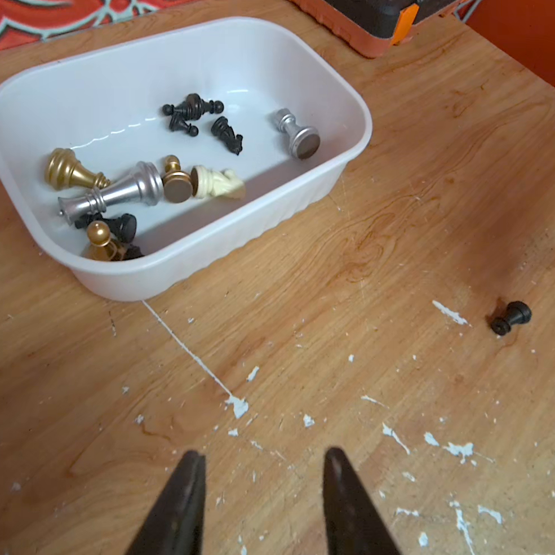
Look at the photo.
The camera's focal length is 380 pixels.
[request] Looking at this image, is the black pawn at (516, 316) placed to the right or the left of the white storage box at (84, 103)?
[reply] right
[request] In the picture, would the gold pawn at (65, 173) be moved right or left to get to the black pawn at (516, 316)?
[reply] right
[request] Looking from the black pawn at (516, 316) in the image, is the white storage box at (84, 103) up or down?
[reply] up
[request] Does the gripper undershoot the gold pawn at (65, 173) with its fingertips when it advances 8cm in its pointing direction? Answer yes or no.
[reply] Yes.
